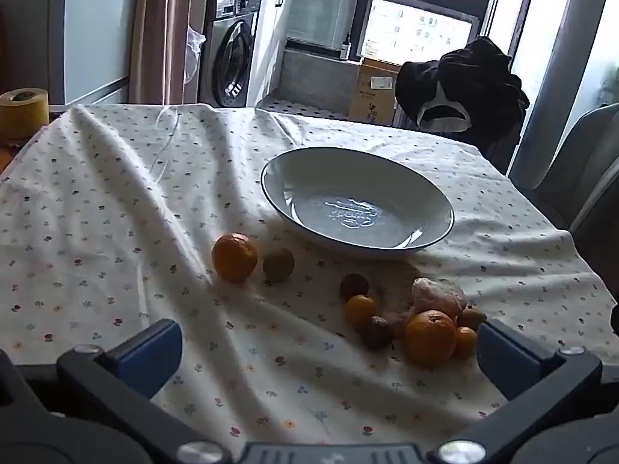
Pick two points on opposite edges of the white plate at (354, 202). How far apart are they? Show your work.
Real span ~ 20.0 cm
Opposite edges: (261, 176), (450, 228)
Span in the image = sqrt((450 - 261)**2 + (228 - 176)**2) = 196 px
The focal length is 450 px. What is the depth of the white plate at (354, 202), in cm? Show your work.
Distance = focal length * real span / span in the image = 450 * 20.0 / 196 = 45.9 cm
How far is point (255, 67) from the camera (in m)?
2.44
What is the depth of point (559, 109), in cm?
135.5
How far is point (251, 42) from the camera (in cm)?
221.1
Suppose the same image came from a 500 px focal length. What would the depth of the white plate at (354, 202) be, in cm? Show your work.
Distance = focal length * real span / span in the image = 500 * 20.0 / 196 = 51.0 cm
